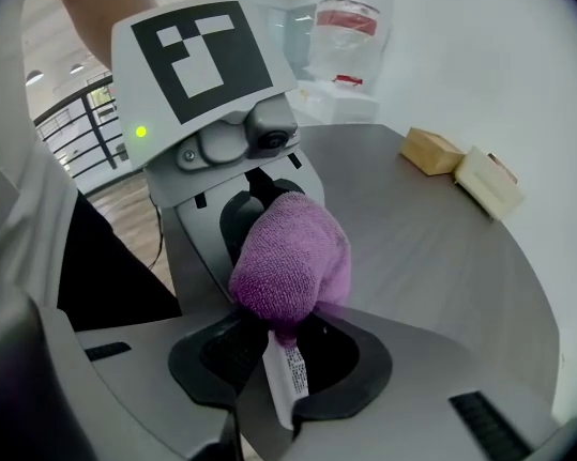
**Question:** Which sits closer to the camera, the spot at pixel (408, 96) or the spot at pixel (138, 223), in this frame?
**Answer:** the spot at pixel (408, 96)

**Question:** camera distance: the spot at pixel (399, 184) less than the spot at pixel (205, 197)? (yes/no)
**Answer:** no

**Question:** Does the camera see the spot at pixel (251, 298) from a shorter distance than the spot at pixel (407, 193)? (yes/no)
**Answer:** yes

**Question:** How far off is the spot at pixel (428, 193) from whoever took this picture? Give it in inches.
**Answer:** around 11.4 inches

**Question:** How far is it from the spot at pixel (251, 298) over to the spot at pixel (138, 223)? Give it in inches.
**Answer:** around 61.5 inches

